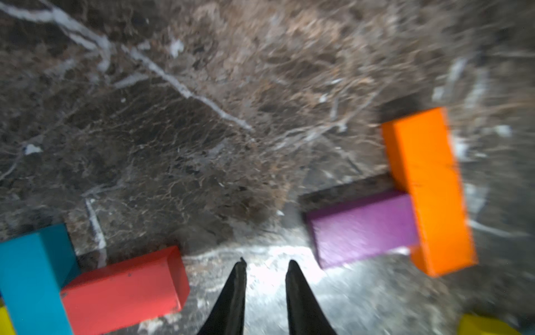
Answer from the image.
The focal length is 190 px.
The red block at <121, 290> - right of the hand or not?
Nope.
